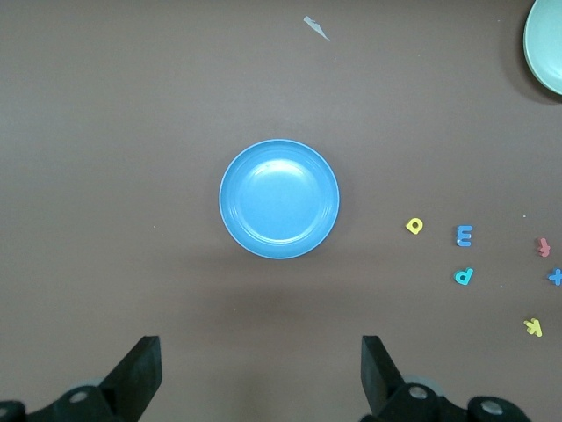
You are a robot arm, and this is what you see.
The distance from the fingertips to the blue plate at (279,193) is 16.7 in.
